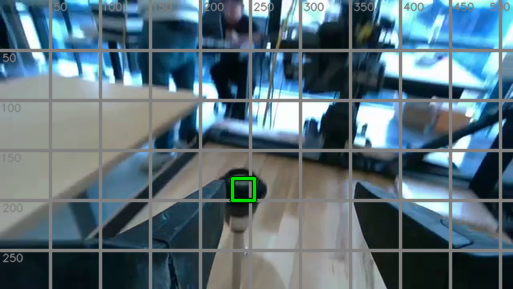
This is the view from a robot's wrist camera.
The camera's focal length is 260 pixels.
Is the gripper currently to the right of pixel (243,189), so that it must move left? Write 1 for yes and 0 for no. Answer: 1
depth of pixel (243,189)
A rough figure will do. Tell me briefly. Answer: 245 mm or so.
